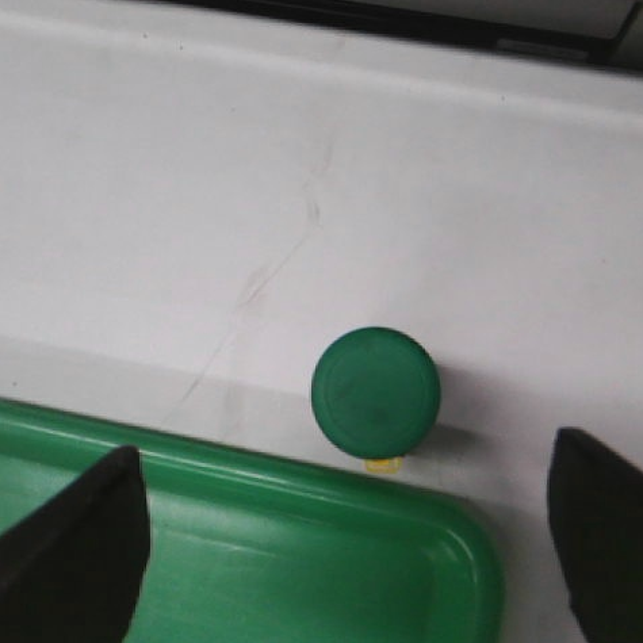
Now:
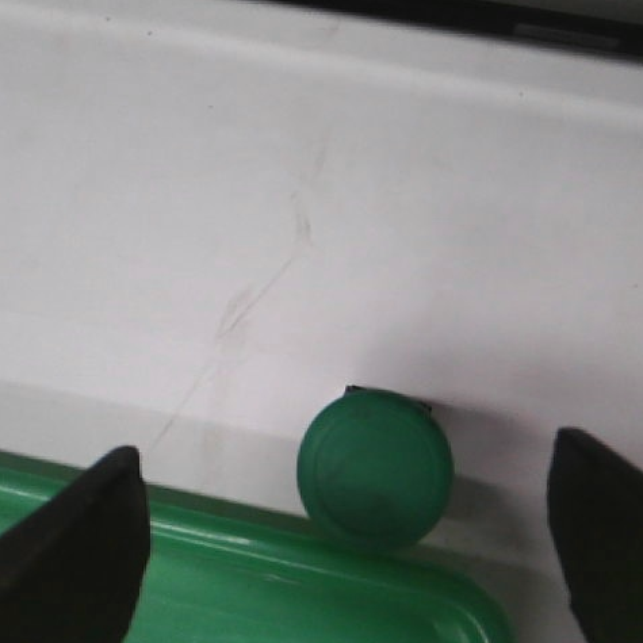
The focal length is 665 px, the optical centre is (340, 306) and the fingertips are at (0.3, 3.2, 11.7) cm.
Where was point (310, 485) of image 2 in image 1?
[322, 403]
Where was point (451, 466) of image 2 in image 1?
[439, 391]
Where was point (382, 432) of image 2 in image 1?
[382, 359]
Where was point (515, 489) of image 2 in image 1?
[501, 439]
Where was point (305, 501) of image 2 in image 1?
[317, 418]
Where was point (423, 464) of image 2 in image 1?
[415, 385]
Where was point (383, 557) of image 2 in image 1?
[383, 488]
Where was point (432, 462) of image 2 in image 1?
[423, 385]
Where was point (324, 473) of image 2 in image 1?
[333, 393]
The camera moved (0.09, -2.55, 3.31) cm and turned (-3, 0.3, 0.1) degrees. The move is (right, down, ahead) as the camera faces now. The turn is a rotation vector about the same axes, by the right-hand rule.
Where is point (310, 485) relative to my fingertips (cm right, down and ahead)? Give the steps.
Match in image 1: (322, 403)
Lens distortion: small
With the camera's turn undone = (322, 403) rotated by (3, -0.3, -0.1) degrees = (319, 368)
Disparity in y = 368 - 485 = -117 px
Pixels from centre = 368 - 306 = 62 px
Depth = (focal length · move down - pixels from centre · move ahead) / disparity = (665 · (-2.55) - 62 · 3.31) / (-117) = (-1695.75 - 205.22) / (-117) = -1900.97 / (-117) = 16.2 cm
Right of the camera = (x - centre x) · depth / focal length = (310 - 340) · 16.2 / 665 = -0.7 cm
Down from the camera = (y - centre y) · depth / focal length = (485 - 306) · 16.2 / 665 = 4.4 cm
From the fingertips = (right, down, depth) - fingertips = (-0.7, 4.4, 16.2) - (0.3, 3.2, 11.7) = (-1.0, 1.2, 4.5) cm
Would the fingertips close on that exact spot? no
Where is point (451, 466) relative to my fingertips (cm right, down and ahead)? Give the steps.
Match in image 1: (439, 391)
Lens distortion: small
With the camera's turn undone = (439, 391) rotated by (3, -0.3, -0.1) degrees = (435, 356)
Disparity in y = 356 - 466 = -110 px
Pixels from centre = 356 - 306 = 50 px
Depth = (focal length · move down - pixels from centre · move ahead) / disparity = (665 · (-2.55) - 50 · 3.31) / (-110) = (-1695.75 - 165.5) / (-110) = -1861.25 / (-110) = 16.9 cm
Right of the camera = (x - centre x) · depth / focal length = (451 - 340) · 16.9 / 665 = 2.8 cm
Down from the camera = (y - centre y) · depth / focal length = (466 - 306) · 16.9 / 665 = 4.1 cm
From the fingertips = (right, down, depth) - fingertips = (2.8, 4.1, 16.9) - (0.3, 3.2, 11.7) = (2.5, 0.9, 5.2) cm
Would the fingertips close on that exact spot? no
